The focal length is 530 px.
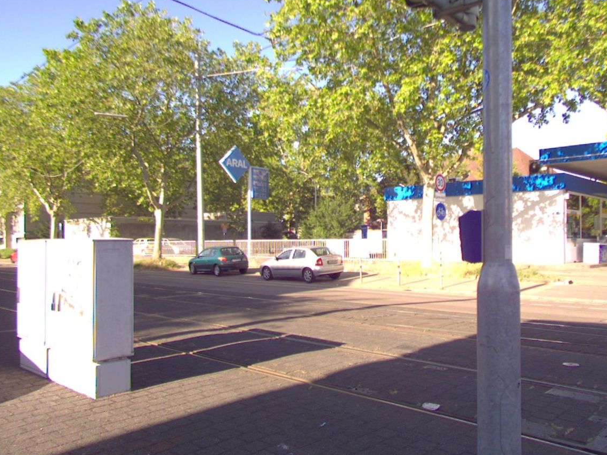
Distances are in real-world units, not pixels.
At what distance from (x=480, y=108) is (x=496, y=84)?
4.3 inches

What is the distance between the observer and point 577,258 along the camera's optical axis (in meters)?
22.8

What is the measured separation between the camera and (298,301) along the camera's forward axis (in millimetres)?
12388

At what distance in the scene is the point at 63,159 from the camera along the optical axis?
36.8 m

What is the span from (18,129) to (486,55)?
4460 centimetres

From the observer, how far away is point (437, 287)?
17782mm

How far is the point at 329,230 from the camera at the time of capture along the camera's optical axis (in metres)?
32.7

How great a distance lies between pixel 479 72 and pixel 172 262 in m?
36.8

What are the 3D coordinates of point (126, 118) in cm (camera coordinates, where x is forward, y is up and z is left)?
(3199, 612, 1012)

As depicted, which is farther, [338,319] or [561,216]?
[561,216]

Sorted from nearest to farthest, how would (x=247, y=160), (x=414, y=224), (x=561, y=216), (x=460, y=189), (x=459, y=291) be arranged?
(x=459, y=291) < (x=561, y=216) < (x=460, y=189) < (x=414, y=224) < (x=247, y=160)

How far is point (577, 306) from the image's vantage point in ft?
39.3

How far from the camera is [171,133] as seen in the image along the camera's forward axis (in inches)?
1258

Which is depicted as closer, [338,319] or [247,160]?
[338,319]

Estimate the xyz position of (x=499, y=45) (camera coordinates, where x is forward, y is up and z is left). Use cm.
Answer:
(180, 62, -69)

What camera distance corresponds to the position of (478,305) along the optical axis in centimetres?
1218

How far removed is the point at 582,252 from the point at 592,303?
11342 millimetres

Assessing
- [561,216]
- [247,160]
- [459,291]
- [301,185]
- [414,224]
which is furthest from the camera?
[301,185]

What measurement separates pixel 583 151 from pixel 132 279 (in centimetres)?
2095

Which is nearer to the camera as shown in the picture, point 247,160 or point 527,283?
point 527,283

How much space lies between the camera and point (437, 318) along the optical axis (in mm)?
9241

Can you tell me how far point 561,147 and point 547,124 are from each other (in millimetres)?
2701

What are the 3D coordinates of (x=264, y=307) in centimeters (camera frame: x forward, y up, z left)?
(1145, -166, 80)
